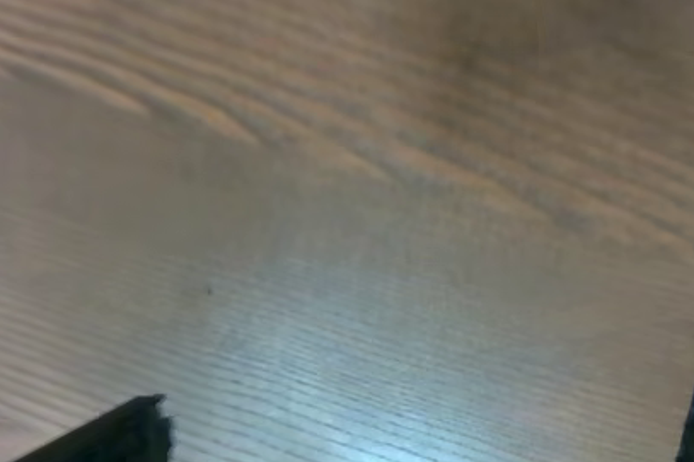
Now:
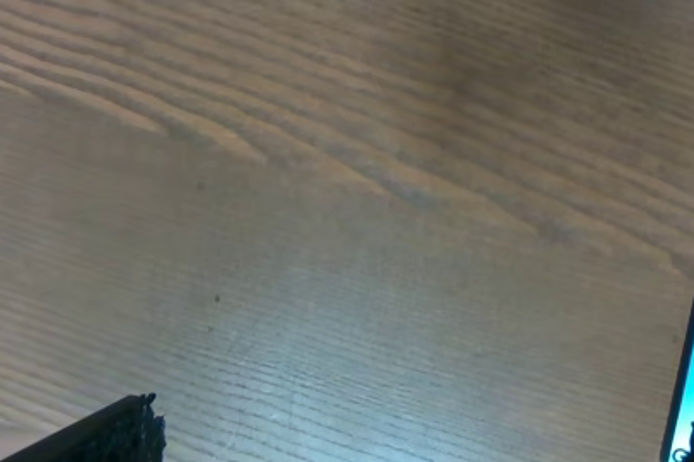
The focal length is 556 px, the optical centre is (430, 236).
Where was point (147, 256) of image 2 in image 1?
[134, 246]
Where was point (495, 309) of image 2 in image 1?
[503, 302]
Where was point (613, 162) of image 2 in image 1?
[633, 144]
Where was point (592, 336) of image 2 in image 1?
[607, 331]
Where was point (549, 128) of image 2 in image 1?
[564, 107]
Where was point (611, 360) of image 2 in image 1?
[627, 357]
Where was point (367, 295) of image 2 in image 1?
[367, 287]
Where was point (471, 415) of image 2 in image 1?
[477, 413]
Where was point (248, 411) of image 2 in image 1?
[242, 408]
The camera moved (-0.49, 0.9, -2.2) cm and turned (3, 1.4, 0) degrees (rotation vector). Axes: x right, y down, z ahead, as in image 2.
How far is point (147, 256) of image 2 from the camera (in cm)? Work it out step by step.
In image 1: (134, 246)
Lens distortion: small
With the camera's turn undone = (134, 246) rotated by (-3, -1.4, 0) degrees = (116, 276)
Disparity in x = 116 − 147 = -31 px
Pixels from centre = 116 − 430 = -314 px
Depth = (focal length × move right − pixels from centre × move ahead) / disparity = (556 × (-0.49) − (-314) × (-2.2)) / (-31) = (-272.44 − 690.8) / (-31) = -963.24 / (-31) = 31.1 cm
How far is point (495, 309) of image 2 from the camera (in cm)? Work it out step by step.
In image 1: (503, 302)
Lens distortion: small
With the camera's turn undone = (503, 302) rotated by (-3, -1.4, 0) degrees = (490, 331)
Disparity in y = 331 − 309 = 22 px
Pixels from centre = 331 − 236 = 95 px
Depth = (focal length × move down − pixels from centre × move ahead) / disparity = (556 × 0.9 − 95 × (-2.2)) / 22 = (500.4 − (-209)) / 22 = 709.4 / 22 = 32.2 cm
